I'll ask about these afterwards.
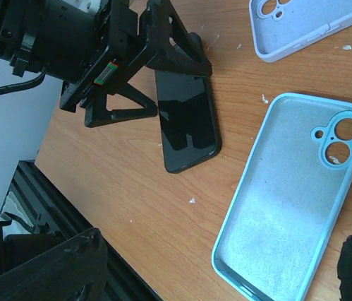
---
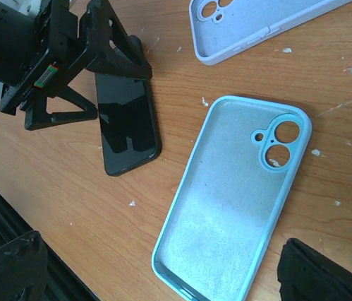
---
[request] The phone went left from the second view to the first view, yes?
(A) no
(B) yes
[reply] (A) no
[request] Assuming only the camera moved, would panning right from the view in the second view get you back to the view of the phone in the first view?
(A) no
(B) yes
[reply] (A) no
